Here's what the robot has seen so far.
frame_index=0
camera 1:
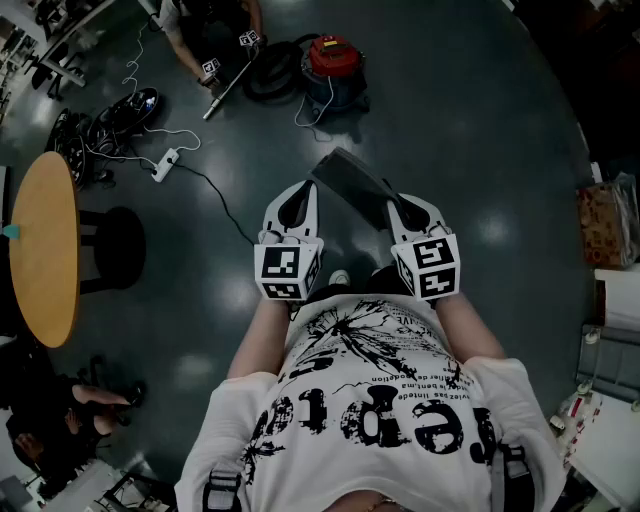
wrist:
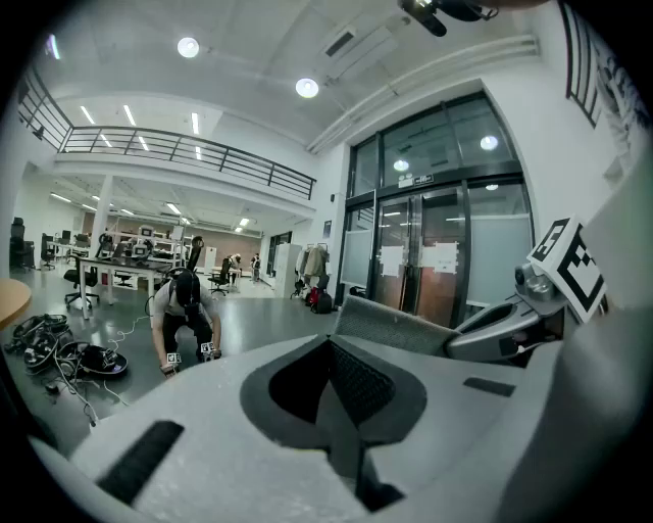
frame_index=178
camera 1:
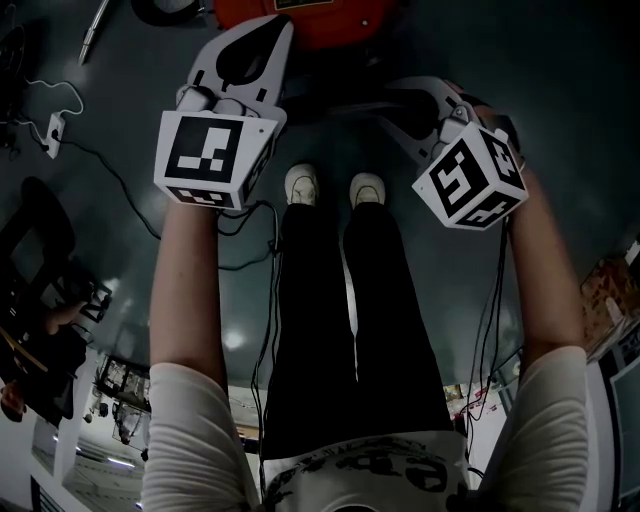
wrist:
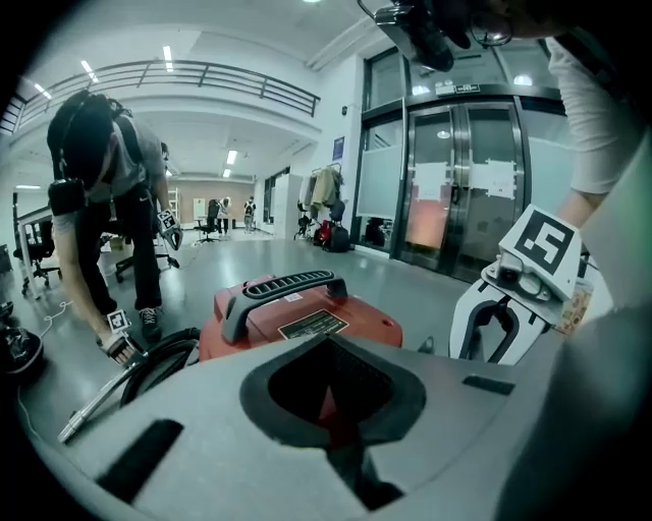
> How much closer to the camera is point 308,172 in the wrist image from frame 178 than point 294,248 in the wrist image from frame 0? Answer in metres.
1.15 meters.
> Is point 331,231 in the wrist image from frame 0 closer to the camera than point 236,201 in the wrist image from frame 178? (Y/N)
Y.
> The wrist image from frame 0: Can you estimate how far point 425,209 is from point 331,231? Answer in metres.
2.18 meters.
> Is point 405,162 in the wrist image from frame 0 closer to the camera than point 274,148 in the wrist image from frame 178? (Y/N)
Y.
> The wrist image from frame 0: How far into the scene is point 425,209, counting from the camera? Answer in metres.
2.31 meters.
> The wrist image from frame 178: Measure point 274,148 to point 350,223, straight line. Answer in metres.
3.40 meters.
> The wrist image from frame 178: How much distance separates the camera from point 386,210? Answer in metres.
2.48 meters.
